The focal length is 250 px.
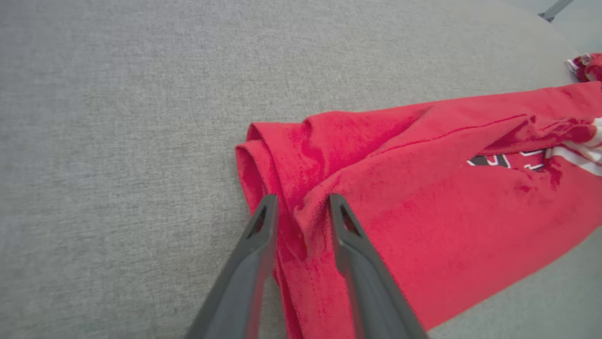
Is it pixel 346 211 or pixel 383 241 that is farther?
pixel 383 241

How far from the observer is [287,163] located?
126mm

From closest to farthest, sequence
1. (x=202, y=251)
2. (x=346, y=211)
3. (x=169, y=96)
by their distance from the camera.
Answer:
(x=346, y=211)
(x=202, y=251)
(x=169, y=96)

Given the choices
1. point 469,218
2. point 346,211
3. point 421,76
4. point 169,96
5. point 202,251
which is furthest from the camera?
point 421,76

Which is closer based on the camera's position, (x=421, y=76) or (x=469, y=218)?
(x=469, y=218)

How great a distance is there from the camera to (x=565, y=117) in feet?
0.700

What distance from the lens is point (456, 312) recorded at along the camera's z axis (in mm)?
144

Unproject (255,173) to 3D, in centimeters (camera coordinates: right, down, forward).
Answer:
(-2.4, 0.2, 13.0)

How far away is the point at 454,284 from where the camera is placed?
0.147 metres

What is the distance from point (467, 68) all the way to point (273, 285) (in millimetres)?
264

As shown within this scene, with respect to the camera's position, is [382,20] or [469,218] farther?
[382,20]

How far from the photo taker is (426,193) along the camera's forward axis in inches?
6.40

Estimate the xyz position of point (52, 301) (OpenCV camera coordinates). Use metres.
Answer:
(-0.100, 0.053, 0.098)

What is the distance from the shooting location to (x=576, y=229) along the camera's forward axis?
195 millimetres

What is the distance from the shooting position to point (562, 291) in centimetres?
18.7

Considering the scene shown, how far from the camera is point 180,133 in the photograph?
135 millimetres

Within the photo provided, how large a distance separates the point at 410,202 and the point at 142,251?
0.483ft

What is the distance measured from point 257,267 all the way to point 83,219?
93mm

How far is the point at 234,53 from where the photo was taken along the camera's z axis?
0.165m

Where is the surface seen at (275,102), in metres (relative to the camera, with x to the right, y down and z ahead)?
(-0.016, -0.043, 0.159)

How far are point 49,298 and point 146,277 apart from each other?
0.119 ft

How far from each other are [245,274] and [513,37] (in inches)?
17.64

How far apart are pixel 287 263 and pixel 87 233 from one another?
3.50 inches
